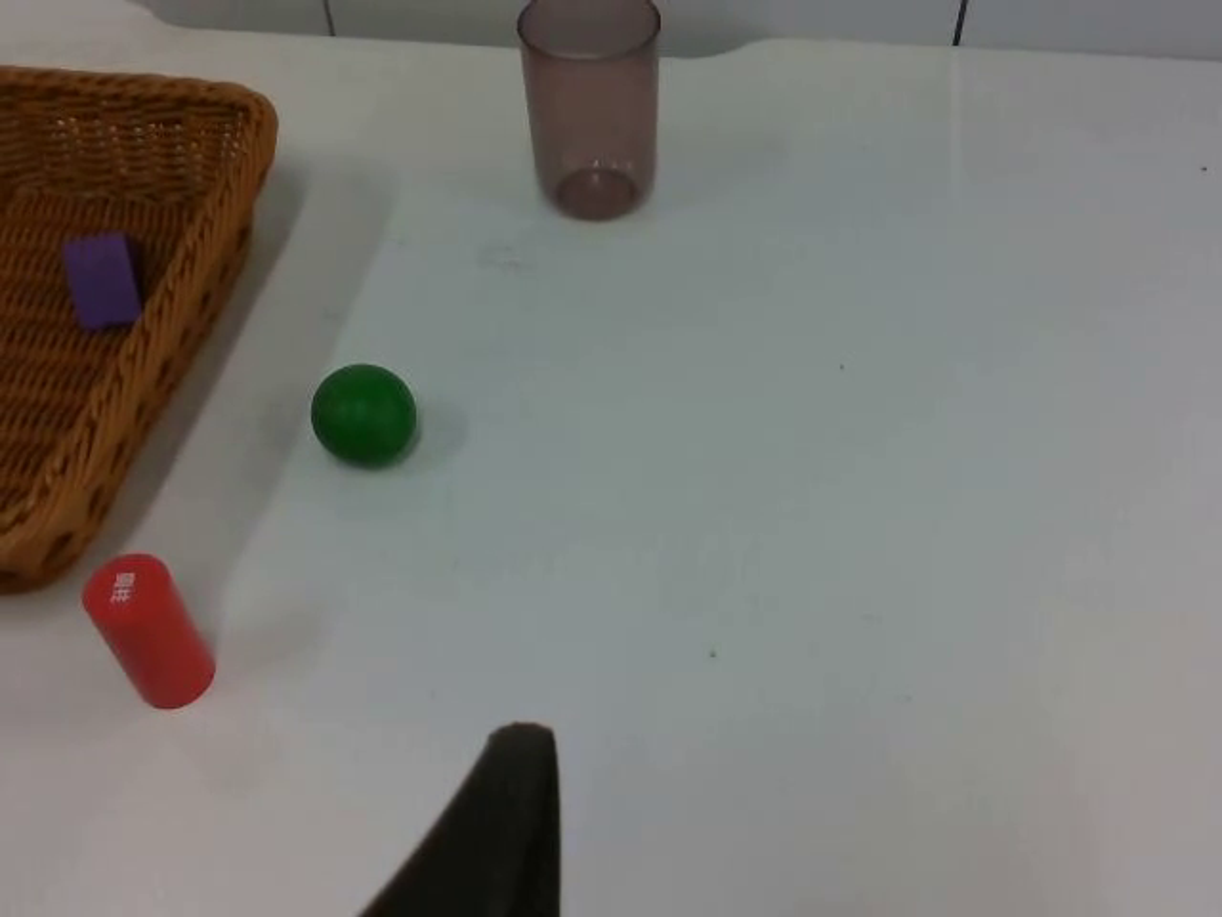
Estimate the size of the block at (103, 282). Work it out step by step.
Real size: about 4.1 cm
Opposite edges: (96, 235), (110, 326)
Size in the image = sqrt((110 - 96)^2 + (326 - 235)^2) = 92 px
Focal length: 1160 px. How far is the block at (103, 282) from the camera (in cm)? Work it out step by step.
Distance = focal length * real size / size in the image = 1160 * 4.1 / 92 = 51.7 cm
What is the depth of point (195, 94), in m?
0.591
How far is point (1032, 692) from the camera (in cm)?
43.3
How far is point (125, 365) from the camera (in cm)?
46.6
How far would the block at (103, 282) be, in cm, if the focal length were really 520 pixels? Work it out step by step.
Distance = focal length * real size / size in the image = 520 * 4.1 / 92 = 23.2 cm
